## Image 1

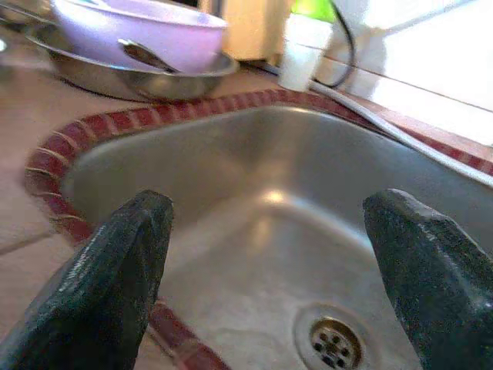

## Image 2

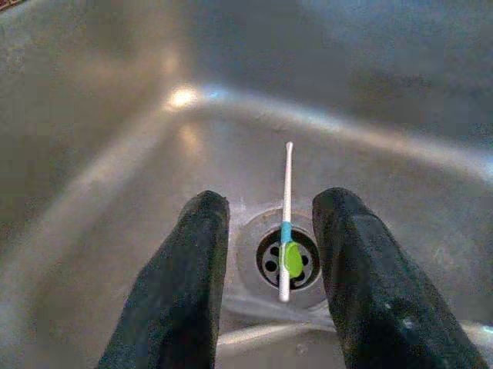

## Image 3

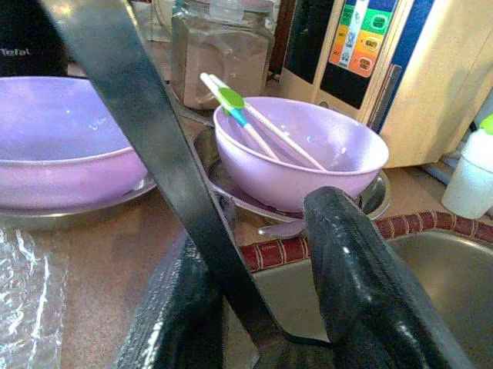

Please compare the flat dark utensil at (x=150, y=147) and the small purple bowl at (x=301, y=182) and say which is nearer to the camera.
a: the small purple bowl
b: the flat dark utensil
b
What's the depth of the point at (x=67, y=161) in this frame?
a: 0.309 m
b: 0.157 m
b
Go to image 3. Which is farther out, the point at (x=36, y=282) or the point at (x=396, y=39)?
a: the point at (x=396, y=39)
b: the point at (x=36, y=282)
a
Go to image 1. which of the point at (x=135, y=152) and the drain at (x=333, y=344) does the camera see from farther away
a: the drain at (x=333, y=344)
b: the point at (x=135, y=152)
a
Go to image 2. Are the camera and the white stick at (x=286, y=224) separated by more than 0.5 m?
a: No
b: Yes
a
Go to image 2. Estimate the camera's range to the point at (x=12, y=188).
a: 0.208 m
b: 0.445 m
a
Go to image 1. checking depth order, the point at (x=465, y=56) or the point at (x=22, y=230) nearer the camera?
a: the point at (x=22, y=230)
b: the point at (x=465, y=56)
a
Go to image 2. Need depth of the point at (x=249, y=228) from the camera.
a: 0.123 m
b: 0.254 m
b
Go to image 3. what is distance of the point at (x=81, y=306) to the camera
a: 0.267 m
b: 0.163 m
b
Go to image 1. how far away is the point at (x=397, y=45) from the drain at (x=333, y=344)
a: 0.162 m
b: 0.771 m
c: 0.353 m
c
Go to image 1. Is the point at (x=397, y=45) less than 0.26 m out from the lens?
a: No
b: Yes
a
